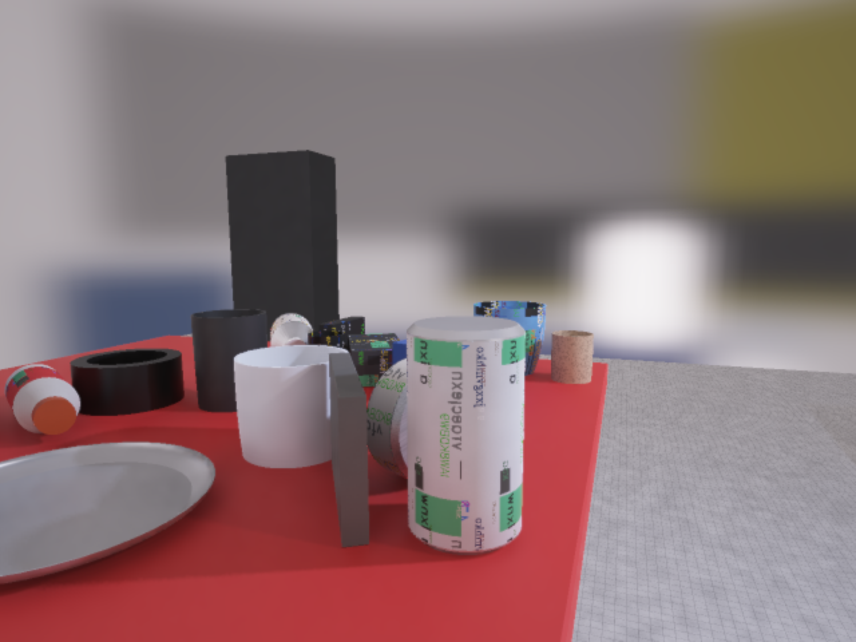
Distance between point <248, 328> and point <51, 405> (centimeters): 17.3
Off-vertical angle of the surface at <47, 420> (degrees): 0
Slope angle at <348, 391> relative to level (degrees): 2
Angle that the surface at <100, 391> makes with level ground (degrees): 90
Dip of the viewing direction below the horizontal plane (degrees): 8
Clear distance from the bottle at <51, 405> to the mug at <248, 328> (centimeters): 10.1
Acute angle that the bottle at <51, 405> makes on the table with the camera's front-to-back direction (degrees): 41
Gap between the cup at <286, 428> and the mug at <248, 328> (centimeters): 8.3
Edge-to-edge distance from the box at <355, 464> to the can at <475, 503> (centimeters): 2.4
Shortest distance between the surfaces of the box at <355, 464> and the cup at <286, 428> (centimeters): 0.4
